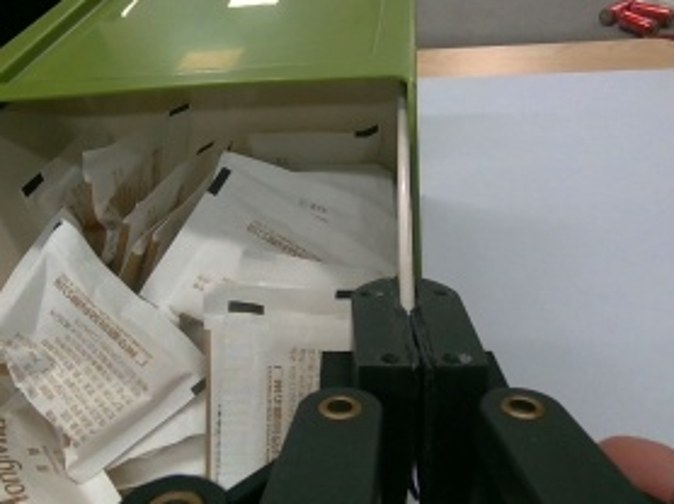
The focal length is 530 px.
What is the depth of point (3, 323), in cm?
14.2
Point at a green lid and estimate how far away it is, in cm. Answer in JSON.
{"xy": [209, 49], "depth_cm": 15.9}
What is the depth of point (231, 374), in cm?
12.4
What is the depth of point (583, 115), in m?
0.342
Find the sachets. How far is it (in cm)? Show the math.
Location: (88, 340)
Edges: (13, 291), (152, 429)
Apparent size = √((152 − 13)² + (429 − 291)²) = 196 px
Real size ≈ 5.4 cm
Depth = focal length × real size ÷ apparent size = 530 × 5.4 ÷ 196 = 14.6 cm
